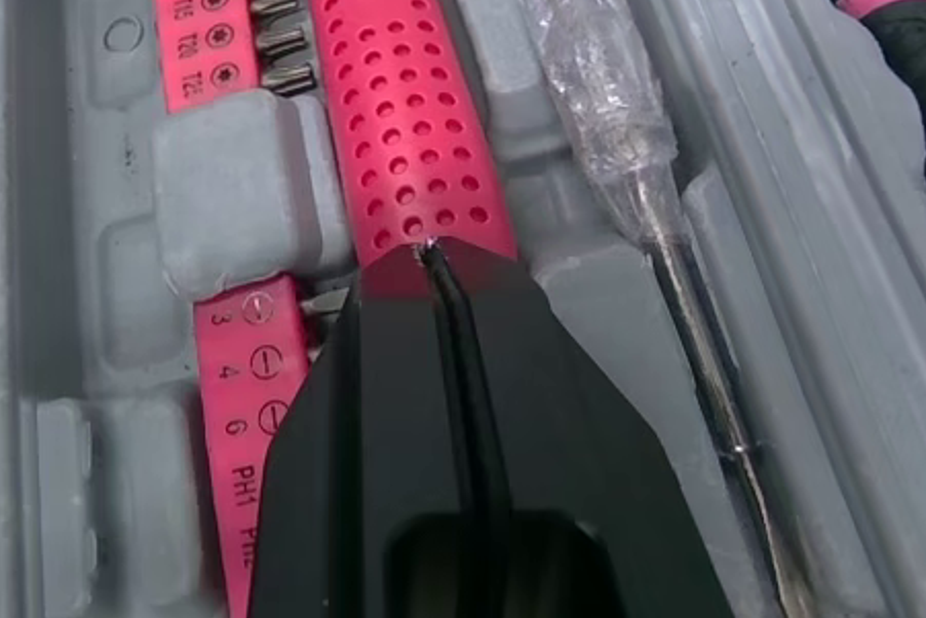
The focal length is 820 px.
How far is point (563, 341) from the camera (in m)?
0.078
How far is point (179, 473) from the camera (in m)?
0.114
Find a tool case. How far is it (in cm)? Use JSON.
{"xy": [859, 302], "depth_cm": 10.0}
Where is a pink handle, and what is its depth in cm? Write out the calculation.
Location: (419, 179)
Edge pixels: (323, 63), (449, 34)
Apparent size = sqrt((449 - 323)^2 + (63 - 34)^2) = 129 px
Actual size: about 2.0 cm
Depth = focal length * actual size / apparent size = 820 * 2.0 / 129 = 12.7 cm
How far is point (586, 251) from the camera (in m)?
0.113
